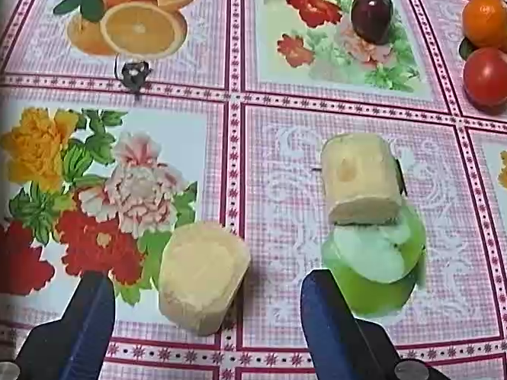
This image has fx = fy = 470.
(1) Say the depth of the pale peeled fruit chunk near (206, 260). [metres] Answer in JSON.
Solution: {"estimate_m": 0.153}
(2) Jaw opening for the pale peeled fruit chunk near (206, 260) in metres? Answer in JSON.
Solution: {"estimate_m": 0.027}
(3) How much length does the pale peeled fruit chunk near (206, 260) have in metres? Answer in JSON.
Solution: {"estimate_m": 0.038}
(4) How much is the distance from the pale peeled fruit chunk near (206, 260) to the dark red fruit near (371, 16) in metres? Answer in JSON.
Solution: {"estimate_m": 0.172}
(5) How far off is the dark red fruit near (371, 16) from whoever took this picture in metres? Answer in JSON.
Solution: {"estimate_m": 0.243}
